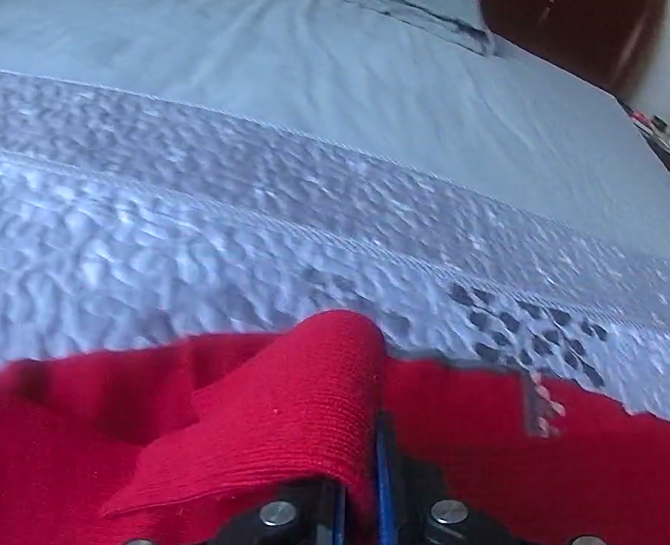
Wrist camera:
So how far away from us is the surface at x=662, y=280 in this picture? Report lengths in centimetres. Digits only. 54.0
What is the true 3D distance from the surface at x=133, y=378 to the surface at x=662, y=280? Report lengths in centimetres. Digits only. 67.0
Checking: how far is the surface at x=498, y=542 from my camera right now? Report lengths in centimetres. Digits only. 6.2
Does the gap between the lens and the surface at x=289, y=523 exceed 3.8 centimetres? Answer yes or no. Yes
